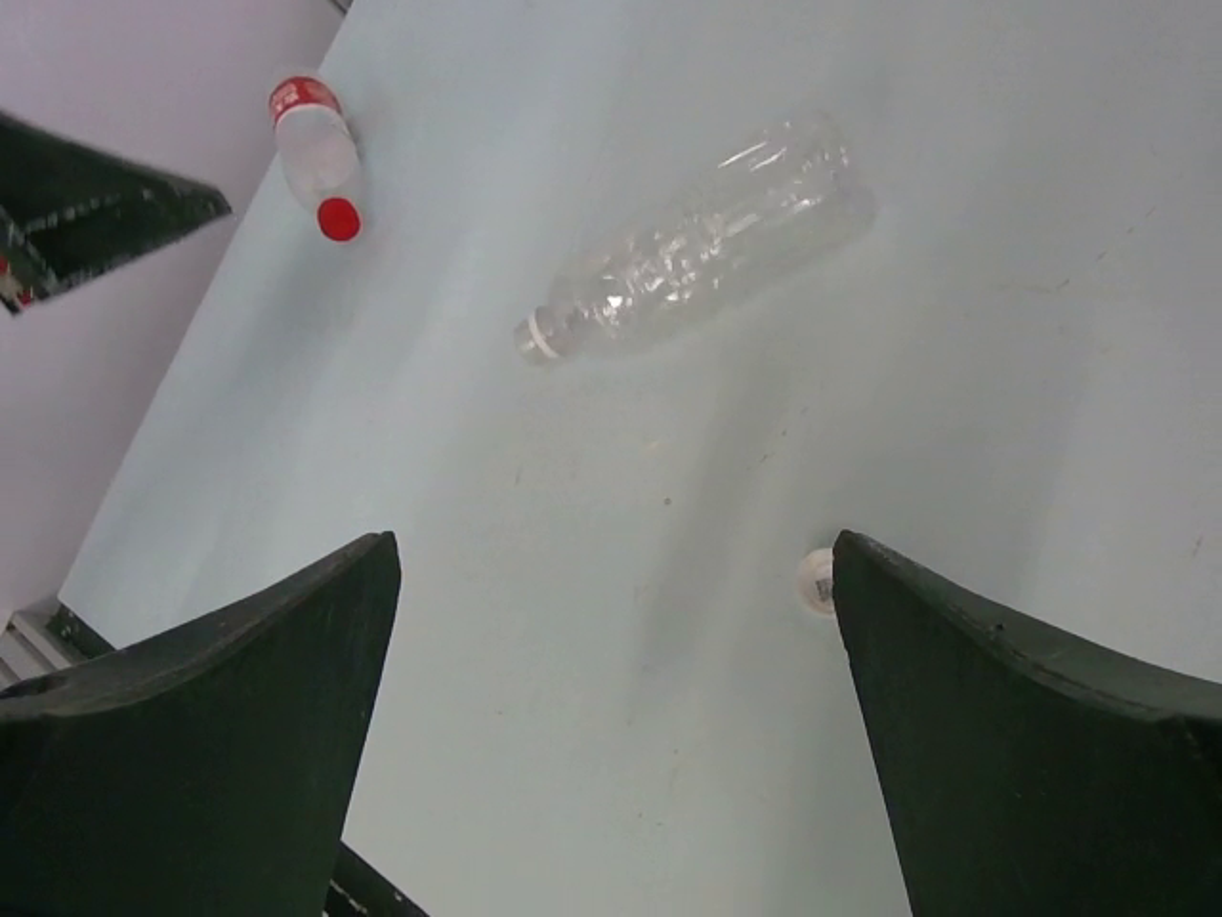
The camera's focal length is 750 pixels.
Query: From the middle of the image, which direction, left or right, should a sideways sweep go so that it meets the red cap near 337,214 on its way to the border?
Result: left
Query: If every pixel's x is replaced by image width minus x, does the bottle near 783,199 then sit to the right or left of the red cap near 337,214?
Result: left
